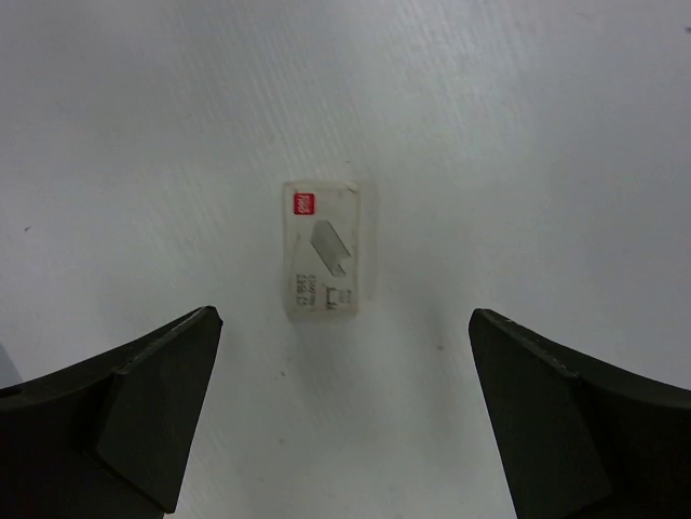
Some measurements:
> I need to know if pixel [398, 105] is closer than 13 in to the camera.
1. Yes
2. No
1
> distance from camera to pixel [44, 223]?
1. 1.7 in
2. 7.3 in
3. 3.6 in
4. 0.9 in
2
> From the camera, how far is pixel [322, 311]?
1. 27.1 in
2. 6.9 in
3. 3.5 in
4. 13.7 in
2
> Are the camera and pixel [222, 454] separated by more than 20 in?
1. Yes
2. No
2
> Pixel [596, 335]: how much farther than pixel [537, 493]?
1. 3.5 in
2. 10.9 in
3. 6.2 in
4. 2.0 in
1
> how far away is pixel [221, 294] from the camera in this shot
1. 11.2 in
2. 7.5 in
2
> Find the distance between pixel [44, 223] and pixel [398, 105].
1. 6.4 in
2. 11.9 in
1
